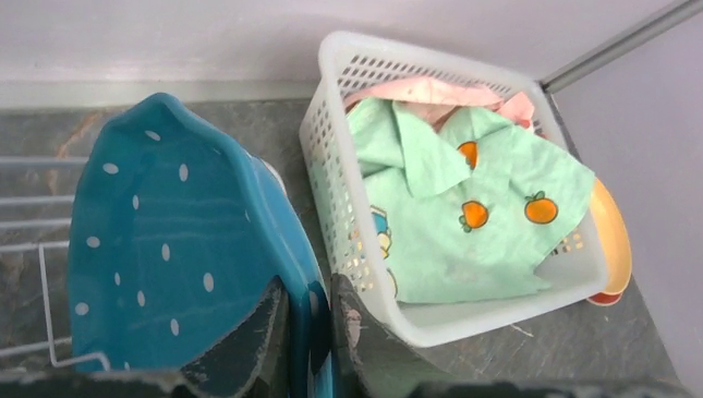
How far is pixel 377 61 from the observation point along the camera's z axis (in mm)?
438

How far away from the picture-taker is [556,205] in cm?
55.2

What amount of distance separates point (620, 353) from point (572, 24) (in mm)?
480

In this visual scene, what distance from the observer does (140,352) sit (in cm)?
20.4

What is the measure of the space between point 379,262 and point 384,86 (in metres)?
0.194

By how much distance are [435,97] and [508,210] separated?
16.6 centimetres

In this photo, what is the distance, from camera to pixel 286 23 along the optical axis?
0.415 metres

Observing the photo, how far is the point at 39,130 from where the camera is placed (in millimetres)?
326

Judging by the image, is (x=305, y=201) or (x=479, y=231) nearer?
(x=305, y=201)

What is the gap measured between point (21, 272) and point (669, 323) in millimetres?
947

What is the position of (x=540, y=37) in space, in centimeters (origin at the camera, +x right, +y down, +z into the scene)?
(26.0, -22.3, 68.4)

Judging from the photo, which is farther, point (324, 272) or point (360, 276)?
point (324, 272)

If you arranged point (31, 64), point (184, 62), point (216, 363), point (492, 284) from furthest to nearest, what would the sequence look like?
point (492, 284) → point (184, 62) → point (31, 64) → point (216, 363)

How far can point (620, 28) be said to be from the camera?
0.788 m

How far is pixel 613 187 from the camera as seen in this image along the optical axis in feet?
2.843

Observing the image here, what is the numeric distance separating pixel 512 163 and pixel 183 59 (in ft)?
1.217

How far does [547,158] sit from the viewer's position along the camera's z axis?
565 millimetres

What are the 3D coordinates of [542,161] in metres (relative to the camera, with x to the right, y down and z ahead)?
(0.219, -0.042, 0.563)

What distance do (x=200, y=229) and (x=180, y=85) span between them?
286mm

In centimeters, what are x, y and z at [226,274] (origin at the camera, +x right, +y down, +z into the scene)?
(-4.6, 2.8, 16.9)

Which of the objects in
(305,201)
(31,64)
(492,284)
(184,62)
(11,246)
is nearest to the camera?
(11,246)

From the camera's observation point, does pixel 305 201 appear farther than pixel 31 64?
Yes

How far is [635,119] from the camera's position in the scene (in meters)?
0.829
